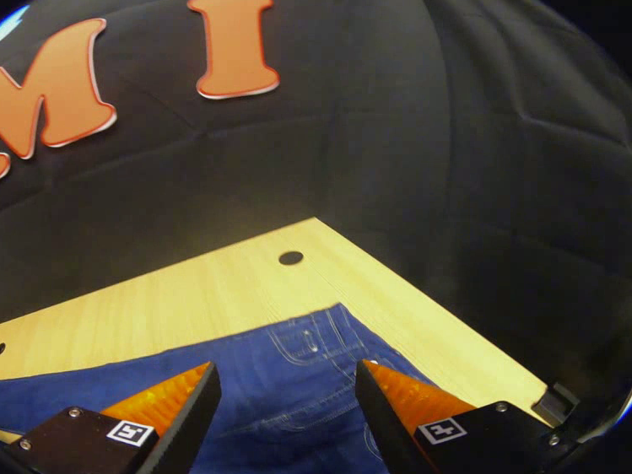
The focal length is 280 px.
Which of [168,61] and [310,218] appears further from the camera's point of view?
[310,218]

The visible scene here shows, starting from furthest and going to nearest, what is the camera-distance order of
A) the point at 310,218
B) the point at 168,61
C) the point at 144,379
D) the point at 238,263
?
1. the point at 310,218
2. the point at 238,263
3. the point at 168,61
4. the point at 144,379

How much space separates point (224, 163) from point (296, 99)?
218mm

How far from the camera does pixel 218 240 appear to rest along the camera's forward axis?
0.618m

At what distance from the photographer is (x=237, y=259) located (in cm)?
60.3

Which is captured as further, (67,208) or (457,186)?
(457,186)

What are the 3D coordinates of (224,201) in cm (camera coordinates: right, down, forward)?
(-20.0, -9.0, 56.9)

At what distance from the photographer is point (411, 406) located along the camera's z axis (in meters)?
0.086

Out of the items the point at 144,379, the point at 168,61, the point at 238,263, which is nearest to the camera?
the point at 144,379

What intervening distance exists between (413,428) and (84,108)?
0.580 metres

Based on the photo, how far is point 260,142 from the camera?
528 mm

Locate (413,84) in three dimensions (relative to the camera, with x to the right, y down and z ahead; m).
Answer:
(0.274, -0.461, 0.582)

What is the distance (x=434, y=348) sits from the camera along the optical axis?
342 mm

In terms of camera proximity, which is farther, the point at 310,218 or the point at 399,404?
the point at 310,218

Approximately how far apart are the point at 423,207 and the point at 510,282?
0.369 m

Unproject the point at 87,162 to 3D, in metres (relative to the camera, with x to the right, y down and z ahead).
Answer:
(-0.407, -0.164, 0.341)

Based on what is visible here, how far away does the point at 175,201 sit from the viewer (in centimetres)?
49.9

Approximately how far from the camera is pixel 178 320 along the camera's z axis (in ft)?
1.367

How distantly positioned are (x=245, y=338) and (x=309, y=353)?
4.02 inches

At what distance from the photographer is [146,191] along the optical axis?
450 mm

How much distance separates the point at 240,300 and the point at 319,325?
0.166 m

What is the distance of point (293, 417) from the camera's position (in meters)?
0.243

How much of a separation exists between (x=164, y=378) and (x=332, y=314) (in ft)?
0.926
